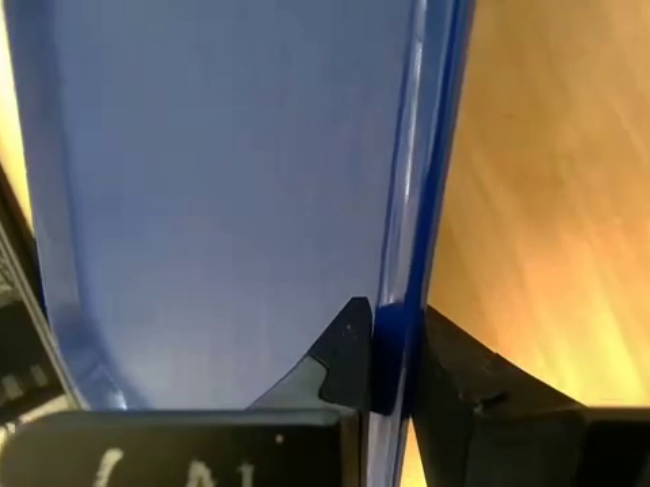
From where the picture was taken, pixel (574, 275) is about 15.6 centimetres away.
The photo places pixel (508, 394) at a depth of 5.9 centimetres.
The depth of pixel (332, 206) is 13.1 centimetres.
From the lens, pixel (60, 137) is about 25.1 centimetres away.
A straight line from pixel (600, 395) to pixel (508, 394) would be 13.8 centimetres long.
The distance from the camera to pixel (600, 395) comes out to 16.4 centimetres.
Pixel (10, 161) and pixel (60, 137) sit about 15.0 centimetres from each other.
